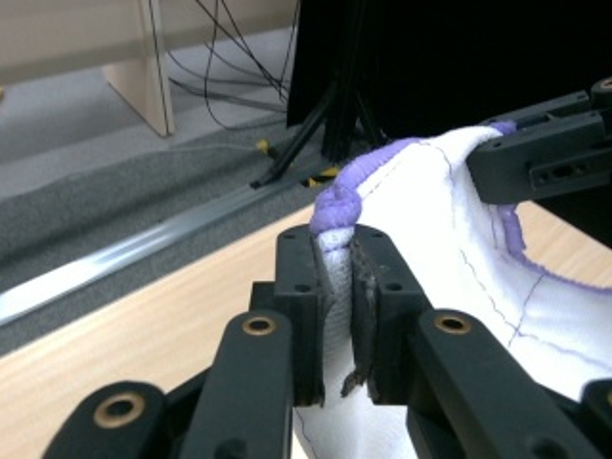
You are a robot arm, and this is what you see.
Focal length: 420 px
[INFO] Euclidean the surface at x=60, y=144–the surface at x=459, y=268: 1.69m
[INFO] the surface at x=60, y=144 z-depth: 1.49m
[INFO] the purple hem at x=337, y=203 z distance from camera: 0.11m
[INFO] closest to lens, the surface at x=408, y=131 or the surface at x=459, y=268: The surface at x=459, y=268
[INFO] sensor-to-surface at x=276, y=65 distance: 2.06m
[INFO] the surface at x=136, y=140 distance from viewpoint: 1.56m
